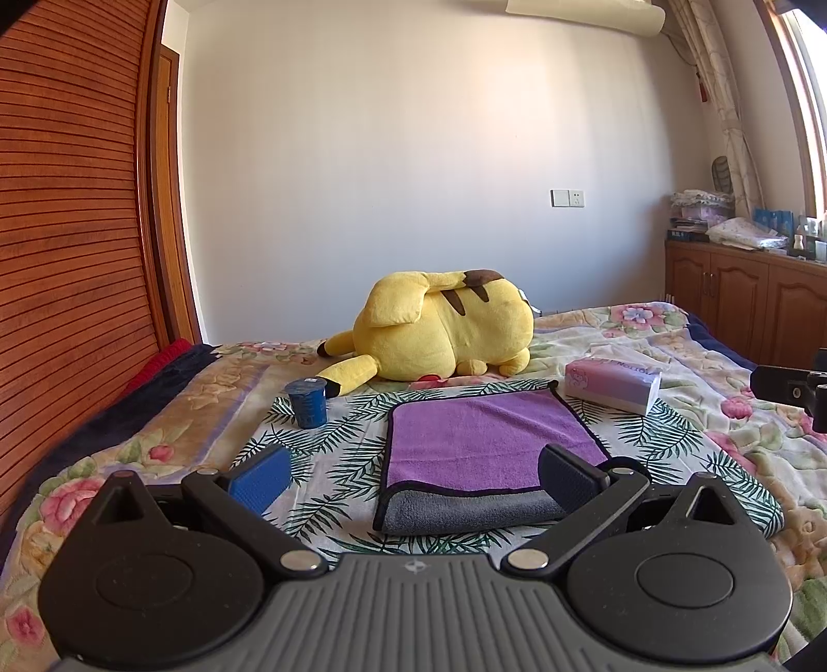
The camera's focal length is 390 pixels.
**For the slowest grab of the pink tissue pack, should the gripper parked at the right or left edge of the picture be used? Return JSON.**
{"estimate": "left"}

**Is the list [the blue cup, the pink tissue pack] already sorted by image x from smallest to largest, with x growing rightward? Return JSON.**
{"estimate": "yes"}

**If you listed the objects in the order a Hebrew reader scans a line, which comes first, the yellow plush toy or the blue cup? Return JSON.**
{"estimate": "the yellow plush toy"}

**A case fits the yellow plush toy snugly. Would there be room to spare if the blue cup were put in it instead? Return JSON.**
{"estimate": "yes"}

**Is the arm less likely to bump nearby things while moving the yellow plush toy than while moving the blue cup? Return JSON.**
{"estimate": "no"}

